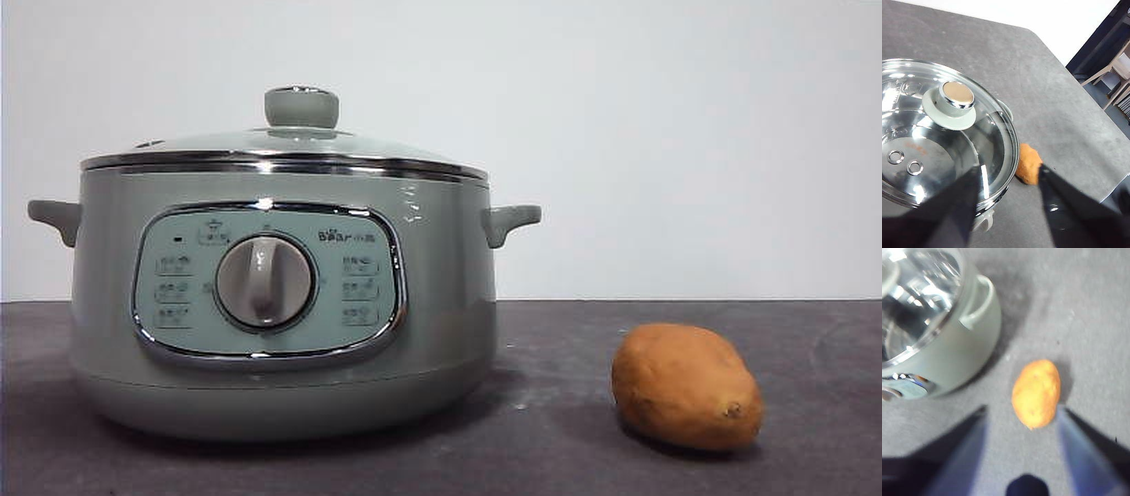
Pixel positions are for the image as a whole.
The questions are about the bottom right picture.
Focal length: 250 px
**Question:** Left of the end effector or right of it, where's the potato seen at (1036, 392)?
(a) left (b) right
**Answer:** (b)

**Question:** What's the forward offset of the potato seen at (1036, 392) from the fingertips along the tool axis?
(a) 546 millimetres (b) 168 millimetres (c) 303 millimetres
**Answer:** (b)

